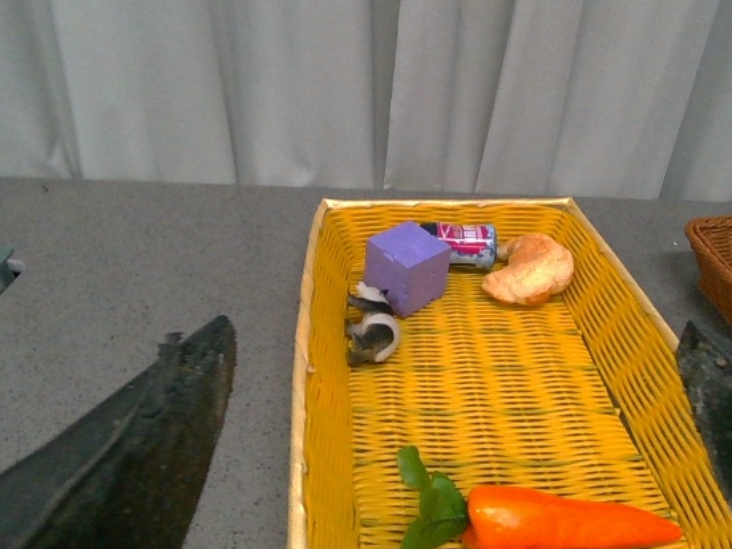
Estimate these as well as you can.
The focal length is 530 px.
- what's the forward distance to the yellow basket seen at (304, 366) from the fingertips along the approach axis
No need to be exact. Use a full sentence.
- Ignoring sideways offset, the yellow basket seen at (304, 366) is ahead of the fingertips along the gripper's pointing direction by 191 millimeters.
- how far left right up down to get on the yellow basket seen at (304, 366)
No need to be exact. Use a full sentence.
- To point right at the yellow basket seen at (304, 366), I need to shift 77 millimeters left and 189 millimeters down.
